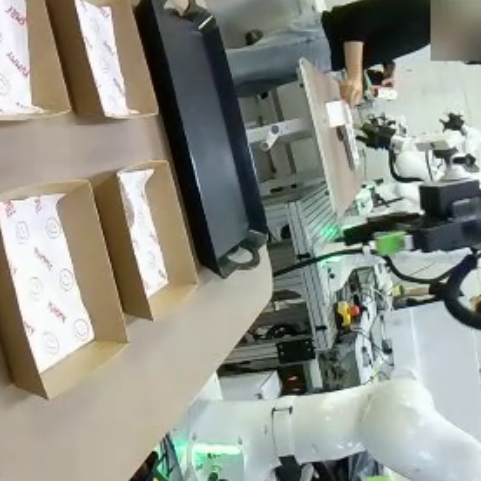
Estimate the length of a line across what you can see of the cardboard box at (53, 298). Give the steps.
Real span ≈ 15.4 cm
Edges: (26, 187), (75, 383)
Span in pixels = √((75 − 26)² + (383 − 187)²) = 202 px
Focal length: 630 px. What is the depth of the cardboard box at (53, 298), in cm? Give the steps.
Depth = focal length × real span ÷ span in pixels = 630 × 15.4 ÷ 202 = 48.0 cm
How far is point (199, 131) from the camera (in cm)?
84.7
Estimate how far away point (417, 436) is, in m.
0.85
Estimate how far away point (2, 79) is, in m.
0.46
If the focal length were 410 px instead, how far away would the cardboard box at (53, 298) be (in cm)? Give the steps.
Depth = focal length × real span ÷ span in pixels = 410 × 15.4 ÷ 202 = 31.3 cm
